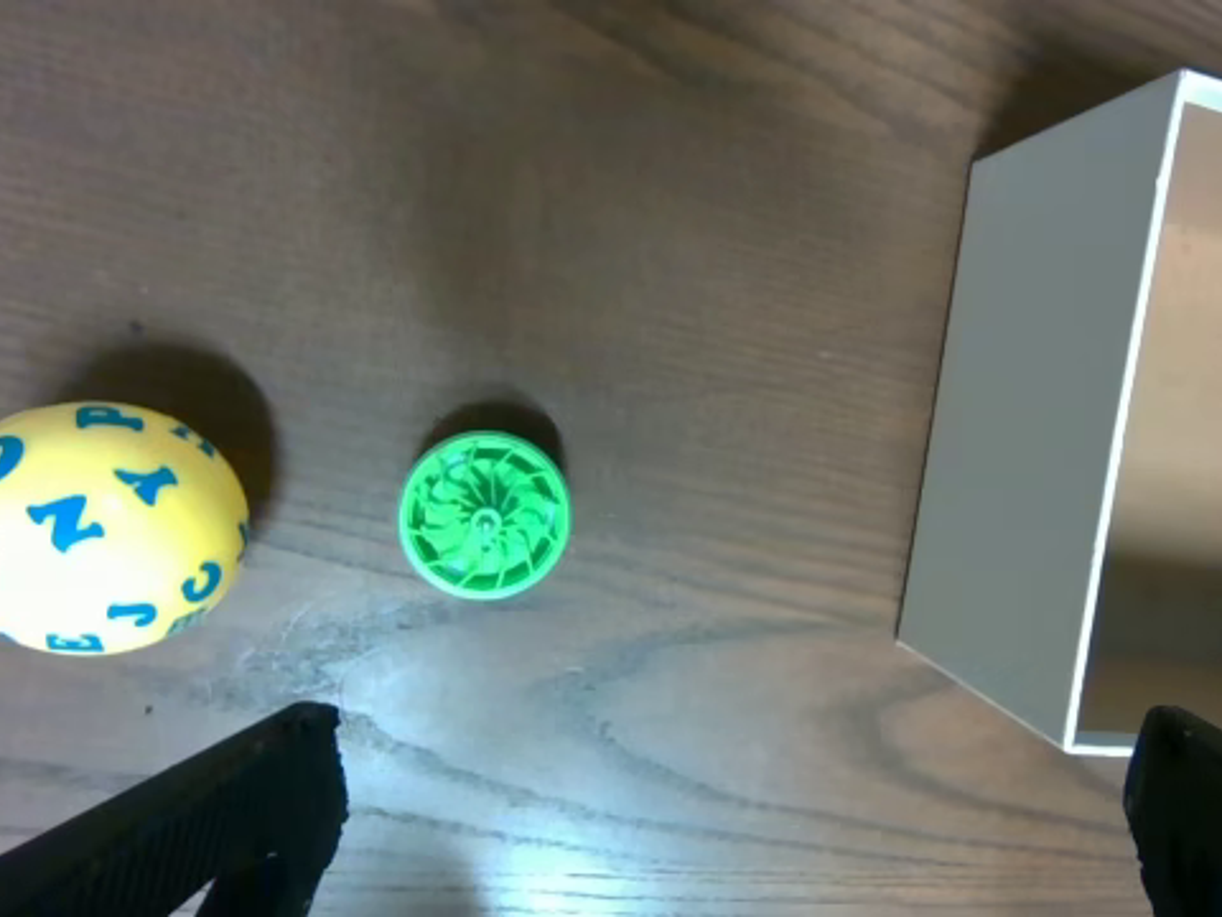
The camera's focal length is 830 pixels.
1. What's the distance from my viewpoint to the green wheel at pixel (487,518)? Roughly is fine.
Around 0.25 metres.
2. How far back from the lens is the lettered ball at pixel (90,531)? Roughly is fine.
Around 0.19 metres.
3. The lettered ball at pixel (90,531) is how far from the green wheel at pixel (487,518)? Roughly is fine.
Around 0.10 metres.
4. Do you know how wide the green wheel at pixel (487,518) is? Roughly is fine.
Around 0.05 metres.
